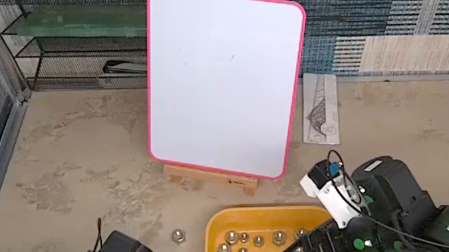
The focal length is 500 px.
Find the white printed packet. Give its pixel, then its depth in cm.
(320, 88), 120.4 cm
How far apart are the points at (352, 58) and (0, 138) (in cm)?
86.1
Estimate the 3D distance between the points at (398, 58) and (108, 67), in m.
0.689
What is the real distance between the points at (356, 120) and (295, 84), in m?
0.312
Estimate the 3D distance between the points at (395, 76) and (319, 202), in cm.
66.7
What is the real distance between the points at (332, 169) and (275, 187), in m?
0.366
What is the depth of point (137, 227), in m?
0.972
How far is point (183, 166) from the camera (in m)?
1.009
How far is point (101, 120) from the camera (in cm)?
116.7
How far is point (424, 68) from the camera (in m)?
1.255
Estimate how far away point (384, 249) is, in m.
0.638
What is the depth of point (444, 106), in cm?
119.0
